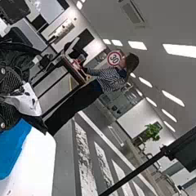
Q1. Tell me the distance from the viewpoint to the spot at pixel (184,139). In m, please. Round it.
A1. 1.7

Q2. I want to know how far the spot at pixel (175,34) is from the camera. In m, please. Round it.
A2. 3.4

Q3. For this image, determine the depth of the spot at pixel (61,59). In m, please. Round it.
A3. 1.8

Q4. In this picture, how far from the camera is the spot at pixel (82,55) in m? Round it.
A4. 2.4

Q5. The spot at pixel (141,10) or the spot at pixel (96,113): which one is nearer the camera?
A5. spot at pixel (141,10)

